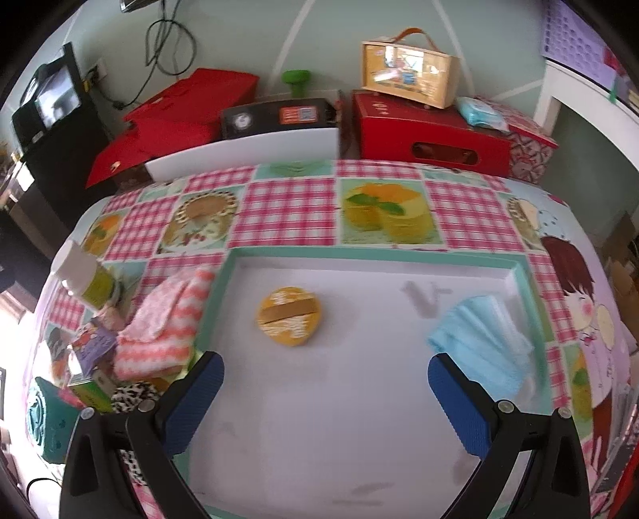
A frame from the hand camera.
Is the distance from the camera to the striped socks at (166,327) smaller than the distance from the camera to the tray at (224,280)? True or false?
true
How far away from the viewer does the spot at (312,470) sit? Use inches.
5.5
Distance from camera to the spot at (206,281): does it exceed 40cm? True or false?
false
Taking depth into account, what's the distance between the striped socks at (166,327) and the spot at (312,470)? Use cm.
15.9
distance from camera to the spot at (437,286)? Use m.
0.215
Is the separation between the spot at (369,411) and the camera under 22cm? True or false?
true
